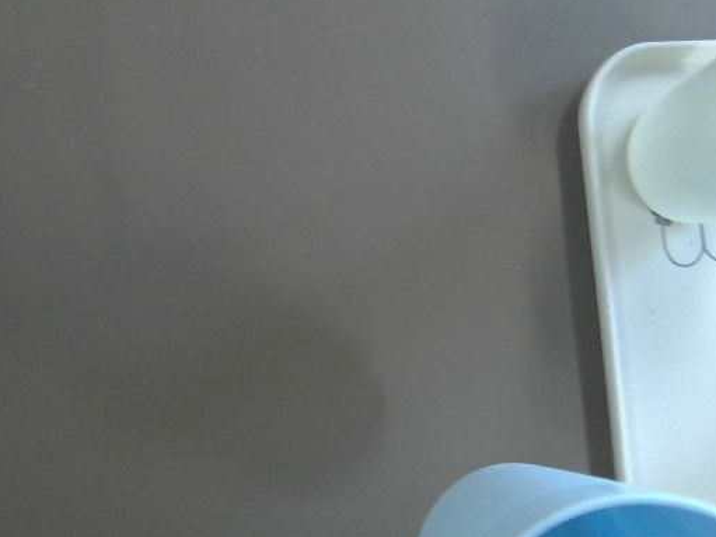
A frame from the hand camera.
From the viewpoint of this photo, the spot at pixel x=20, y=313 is 9in away.
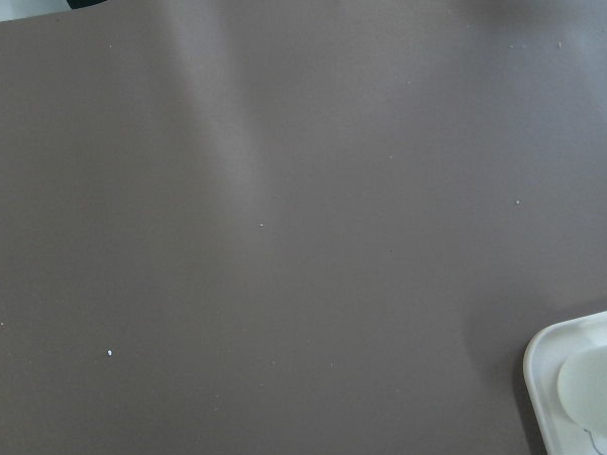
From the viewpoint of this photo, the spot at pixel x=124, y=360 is 13in away.
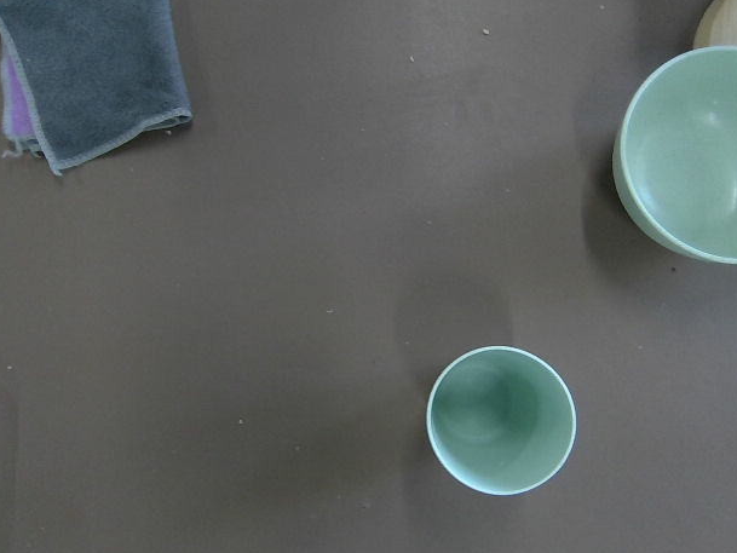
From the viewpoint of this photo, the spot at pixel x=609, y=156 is 15in away.
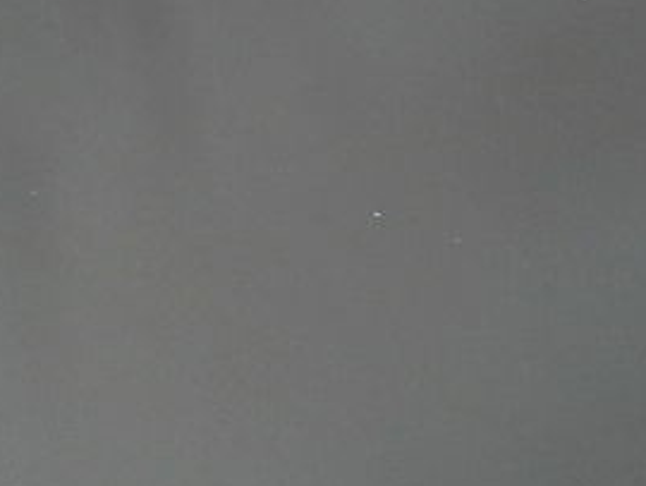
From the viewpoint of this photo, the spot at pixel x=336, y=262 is 16in away.
